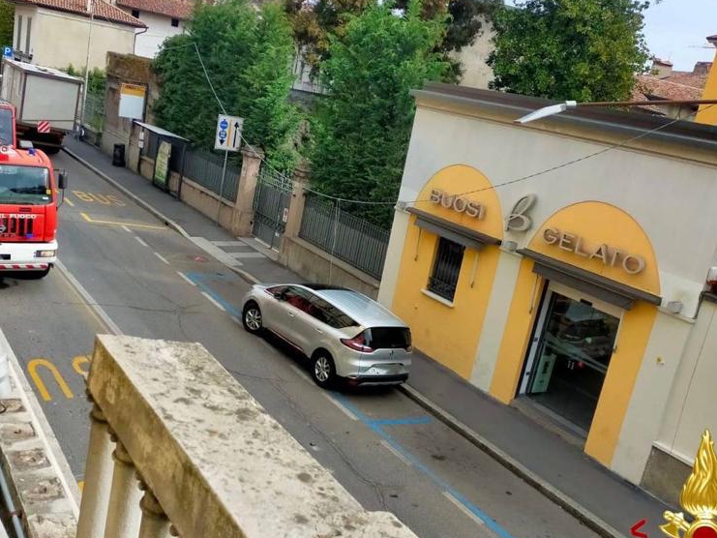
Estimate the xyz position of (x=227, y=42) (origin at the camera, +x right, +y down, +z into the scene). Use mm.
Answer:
(-5343, -9256, 30119)

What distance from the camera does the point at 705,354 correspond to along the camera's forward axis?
39.1 ft

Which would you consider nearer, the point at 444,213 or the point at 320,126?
the point at 444,213

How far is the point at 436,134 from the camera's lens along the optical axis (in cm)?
1700

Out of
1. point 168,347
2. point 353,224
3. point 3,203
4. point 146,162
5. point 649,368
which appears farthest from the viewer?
point 146,162

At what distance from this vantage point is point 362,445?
12.3 meters

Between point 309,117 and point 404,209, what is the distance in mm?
11859

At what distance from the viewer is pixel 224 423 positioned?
2.98 meters

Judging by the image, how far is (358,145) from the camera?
68.6ft

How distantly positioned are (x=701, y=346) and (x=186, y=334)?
9.55 m

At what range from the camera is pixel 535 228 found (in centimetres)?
1464

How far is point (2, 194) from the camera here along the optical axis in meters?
15.1

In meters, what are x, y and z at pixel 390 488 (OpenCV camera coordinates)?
(0.47, 3.28, 11.02)

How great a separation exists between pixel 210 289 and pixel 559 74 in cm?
1722

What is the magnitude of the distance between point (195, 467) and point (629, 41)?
96.4ft

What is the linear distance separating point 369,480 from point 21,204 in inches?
372

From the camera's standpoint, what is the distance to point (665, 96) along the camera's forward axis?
4149 centimetres

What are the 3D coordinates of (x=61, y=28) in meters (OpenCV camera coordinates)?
(-19.42, -15.71, 47.76)

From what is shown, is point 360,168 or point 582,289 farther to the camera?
point 360,168

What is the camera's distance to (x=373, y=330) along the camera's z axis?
1384cm

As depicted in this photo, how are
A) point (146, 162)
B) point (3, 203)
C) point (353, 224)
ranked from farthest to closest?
1. point (146, 162)
2. point (353, 224)
3. point (3, 203)

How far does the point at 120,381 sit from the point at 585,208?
11853 millimetres
